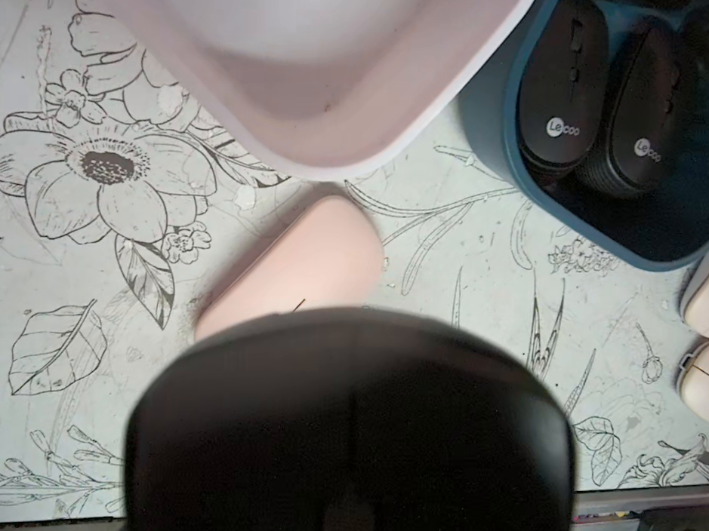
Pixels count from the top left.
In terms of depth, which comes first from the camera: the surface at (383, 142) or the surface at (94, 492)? the surface at (383, 142)
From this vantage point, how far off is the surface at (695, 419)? 421 millimeters
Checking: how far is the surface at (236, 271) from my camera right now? 272 millimeters
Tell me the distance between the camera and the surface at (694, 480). 443 millimeters
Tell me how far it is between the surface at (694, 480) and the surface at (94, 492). 460 millimeters
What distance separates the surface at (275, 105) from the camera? 250 millimeters
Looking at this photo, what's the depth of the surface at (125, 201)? 245 millimeters
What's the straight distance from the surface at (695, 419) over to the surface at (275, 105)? 404 millimeters
